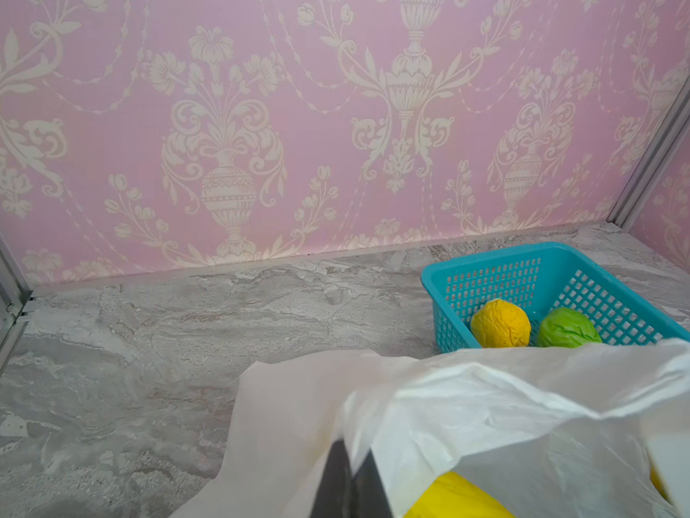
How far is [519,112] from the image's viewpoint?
61.2cm

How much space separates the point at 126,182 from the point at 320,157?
0.281 metres

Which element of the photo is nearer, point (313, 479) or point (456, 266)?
point (313, 479)

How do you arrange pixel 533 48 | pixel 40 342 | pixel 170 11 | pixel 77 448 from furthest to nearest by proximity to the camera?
pixel 533 48
pixel 40 342
pixel 170 11
pixel 77 448

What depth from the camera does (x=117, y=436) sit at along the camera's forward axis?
37.8cm

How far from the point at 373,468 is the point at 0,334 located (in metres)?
0.631

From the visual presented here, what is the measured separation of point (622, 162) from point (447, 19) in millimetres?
539

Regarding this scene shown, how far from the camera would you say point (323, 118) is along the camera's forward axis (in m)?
0.529

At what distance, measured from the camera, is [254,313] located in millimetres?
521

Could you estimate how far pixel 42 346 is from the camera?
456 millimetres

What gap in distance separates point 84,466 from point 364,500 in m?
0.409

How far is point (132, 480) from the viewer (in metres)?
0.348

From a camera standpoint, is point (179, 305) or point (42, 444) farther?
point (179, 305)

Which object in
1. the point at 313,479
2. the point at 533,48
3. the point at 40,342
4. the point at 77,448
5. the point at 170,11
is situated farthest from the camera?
the point at 533,48

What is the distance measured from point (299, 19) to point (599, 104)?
0.570 metres

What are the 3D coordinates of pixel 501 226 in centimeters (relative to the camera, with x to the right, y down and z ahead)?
(34.1, -6.6, 76.0)

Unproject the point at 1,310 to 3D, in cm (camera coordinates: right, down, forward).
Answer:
(-49.7, 6.9, 52.5)

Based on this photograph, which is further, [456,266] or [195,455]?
[456,266]

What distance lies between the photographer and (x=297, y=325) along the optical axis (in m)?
0.510

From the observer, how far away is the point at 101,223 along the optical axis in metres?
0.532

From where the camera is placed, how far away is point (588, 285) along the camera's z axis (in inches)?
19.29

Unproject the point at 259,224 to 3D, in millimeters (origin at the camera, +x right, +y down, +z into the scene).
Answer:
(-143, -55, 602)

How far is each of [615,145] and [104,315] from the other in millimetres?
966
